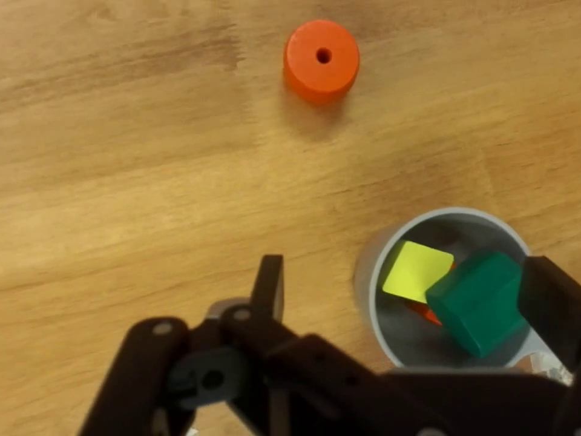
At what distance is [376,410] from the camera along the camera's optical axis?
0.241 ft

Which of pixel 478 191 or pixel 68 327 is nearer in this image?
pixel 68 327

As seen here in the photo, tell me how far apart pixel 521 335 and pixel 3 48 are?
0.301 meters

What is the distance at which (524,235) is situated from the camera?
0.271m

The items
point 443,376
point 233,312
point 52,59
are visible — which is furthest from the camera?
point 52,59

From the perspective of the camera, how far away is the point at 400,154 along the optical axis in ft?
0.861

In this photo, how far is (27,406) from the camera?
0.799 ft

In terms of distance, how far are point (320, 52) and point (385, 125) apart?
2.58 inches

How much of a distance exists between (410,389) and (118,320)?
201mm

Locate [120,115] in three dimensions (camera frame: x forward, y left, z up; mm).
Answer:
(247, 91, 55)

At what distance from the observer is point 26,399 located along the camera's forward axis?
244mm

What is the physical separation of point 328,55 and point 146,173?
0.381 feet

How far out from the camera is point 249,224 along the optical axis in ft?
0.833

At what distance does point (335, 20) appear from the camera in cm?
25.8

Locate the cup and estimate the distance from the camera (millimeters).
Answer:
(462, 233), 237 millimeters

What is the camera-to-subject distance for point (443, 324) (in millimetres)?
221

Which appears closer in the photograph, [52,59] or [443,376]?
[443,376]

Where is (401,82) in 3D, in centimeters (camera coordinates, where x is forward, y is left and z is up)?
(26.2, -6.6, 8.1)
